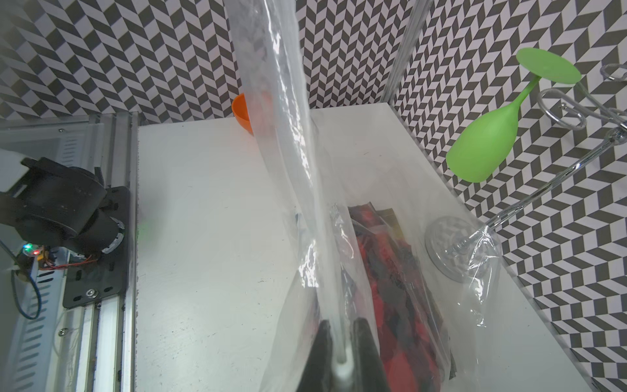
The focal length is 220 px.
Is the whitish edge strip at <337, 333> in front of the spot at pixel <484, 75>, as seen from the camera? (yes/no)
yes
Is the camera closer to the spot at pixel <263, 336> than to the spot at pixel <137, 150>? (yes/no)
yes
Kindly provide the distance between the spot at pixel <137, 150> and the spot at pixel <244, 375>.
18.5 inches
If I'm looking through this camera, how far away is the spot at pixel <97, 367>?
Looks like 11.8 inches.
